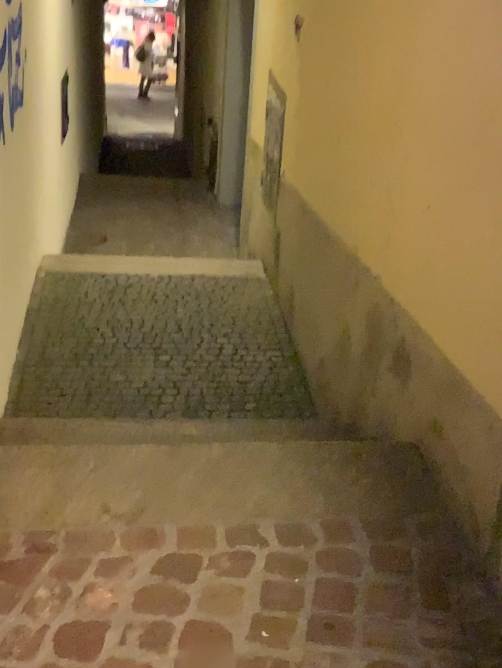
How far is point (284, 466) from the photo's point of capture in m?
2.37

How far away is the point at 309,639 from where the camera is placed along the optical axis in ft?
5.66

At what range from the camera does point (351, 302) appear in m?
3.22

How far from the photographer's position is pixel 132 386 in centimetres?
407

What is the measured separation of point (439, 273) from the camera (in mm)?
2279

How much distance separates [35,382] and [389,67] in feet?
7.10

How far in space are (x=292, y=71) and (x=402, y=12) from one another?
2.09 metres

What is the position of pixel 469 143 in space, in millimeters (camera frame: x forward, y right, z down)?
(2057, 513, -449)

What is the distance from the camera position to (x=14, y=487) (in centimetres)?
218

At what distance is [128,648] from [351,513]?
67 cm

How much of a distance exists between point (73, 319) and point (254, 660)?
3.36 m

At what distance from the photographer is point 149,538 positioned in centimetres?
202

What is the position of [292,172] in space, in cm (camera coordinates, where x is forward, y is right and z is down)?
(452, 21, -83)

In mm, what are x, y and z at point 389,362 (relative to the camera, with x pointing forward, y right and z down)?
(2737, 426, 86)

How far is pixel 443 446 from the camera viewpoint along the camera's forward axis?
222cm

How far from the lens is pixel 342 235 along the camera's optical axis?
337 cm

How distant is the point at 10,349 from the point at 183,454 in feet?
5.54
